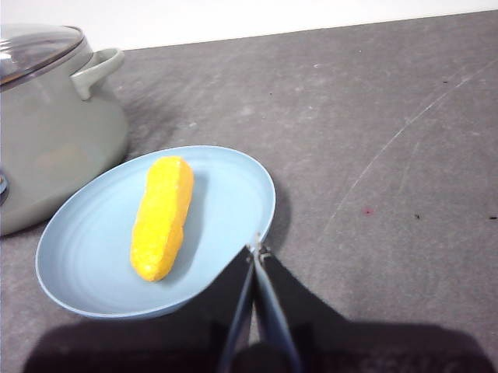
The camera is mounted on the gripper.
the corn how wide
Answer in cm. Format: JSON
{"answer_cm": 4.0}
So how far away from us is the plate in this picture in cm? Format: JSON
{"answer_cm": 30.4}
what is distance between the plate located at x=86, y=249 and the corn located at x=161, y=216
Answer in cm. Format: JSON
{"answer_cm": 8.4}
